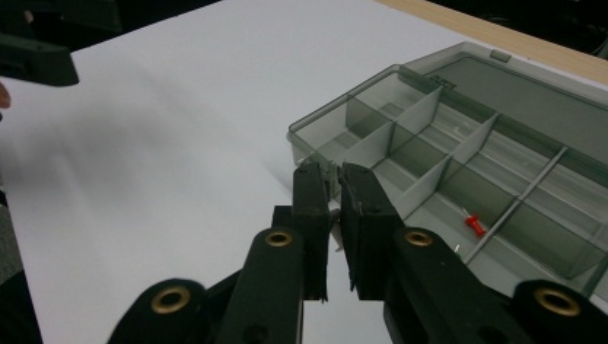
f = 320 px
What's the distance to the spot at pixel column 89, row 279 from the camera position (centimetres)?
21.3 centimeters
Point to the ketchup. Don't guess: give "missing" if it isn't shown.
missing
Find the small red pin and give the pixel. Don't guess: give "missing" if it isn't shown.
column 476, row 228
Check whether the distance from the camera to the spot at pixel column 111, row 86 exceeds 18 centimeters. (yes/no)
yes
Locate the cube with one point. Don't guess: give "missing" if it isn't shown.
missing
